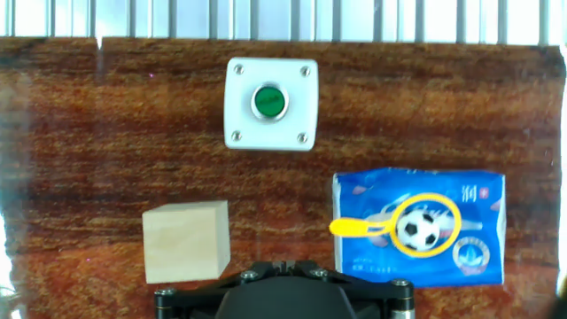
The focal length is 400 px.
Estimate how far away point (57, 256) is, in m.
0.40
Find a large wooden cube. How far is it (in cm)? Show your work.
Location: (185, 241)
Edge pixels: (144, 244), (229, 239)
Apparent size = sqrt((229 - 144)^2 + (244 - 239)^2) = 85 px
Real size: about 7.2 cm
Depth = focal length * real size / apparent size = 400 * 7.2 / 85 = 33.9 cm
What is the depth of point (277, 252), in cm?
39.2
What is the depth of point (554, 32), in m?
0.38
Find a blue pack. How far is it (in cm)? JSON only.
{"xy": [469, 199], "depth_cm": 30.9}
